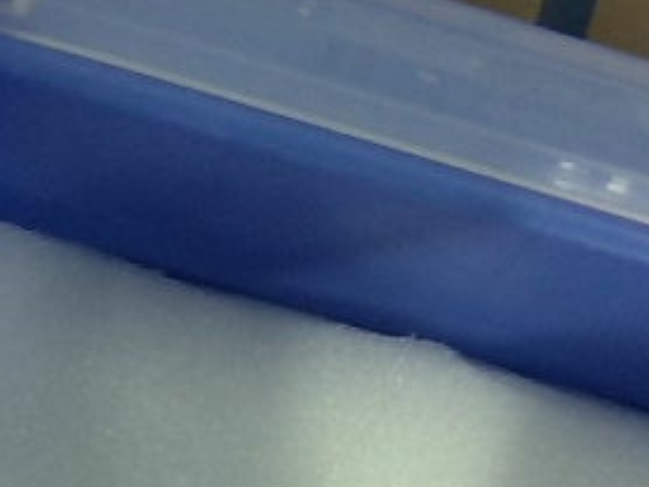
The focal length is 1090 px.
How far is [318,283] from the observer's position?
0.181 metres

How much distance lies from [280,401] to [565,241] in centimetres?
5.8

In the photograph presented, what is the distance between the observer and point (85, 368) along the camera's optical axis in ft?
0.595

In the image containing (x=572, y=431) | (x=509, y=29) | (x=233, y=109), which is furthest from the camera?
(x=572, y=431)

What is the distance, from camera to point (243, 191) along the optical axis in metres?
0.160

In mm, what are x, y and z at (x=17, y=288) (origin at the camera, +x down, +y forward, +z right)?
(7, 180, -51)

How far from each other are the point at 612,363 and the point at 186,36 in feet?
0.292

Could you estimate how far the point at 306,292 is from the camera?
0.604ft

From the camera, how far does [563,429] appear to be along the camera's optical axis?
193 millimetres

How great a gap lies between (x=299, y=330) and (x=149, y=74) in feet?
0.193

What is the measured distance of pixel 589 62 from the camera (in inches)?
6.67

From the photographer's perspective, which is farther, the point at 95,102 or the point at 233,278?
the point at 233,278

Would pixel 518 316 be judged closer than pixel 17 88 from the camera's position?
No

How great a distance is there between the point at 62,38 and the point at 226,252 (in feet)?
0.158

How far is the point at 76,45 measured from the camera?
0.471ft

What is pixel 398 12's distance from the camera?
164 mm

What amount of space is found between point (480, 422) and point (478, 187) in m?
0.056

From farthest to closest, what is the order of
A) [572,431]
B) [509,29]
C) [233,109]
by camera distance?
[572,431] > [509,29] > [233,109]

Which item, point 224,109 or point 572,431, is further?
point 572,431

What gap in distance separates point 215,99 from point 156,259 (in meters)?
0.046

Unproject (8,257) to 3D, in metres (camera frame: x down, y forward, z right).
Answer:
(0.002, 0.179, -0.053)

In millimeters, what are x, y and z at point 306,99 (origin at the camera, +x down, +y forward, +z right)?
(-19, 148, -2)

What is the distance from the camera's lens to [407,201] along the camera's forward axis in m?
0.154
